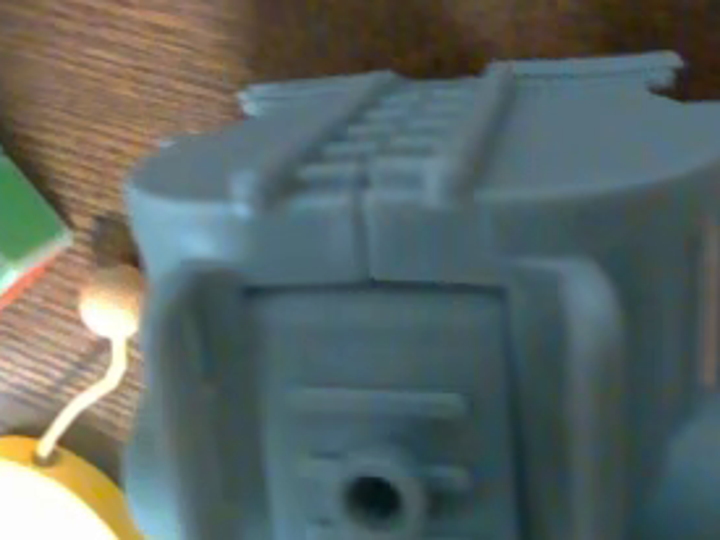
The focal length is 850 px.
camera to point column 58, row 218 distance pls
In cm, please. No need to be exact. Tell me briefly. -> Roughly 14 centimetres.
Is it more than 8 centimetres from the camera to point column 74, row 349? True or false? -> true
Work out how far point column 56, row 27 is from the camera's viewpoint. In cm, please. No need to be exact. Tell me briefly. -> 13 centimetres from the camera.
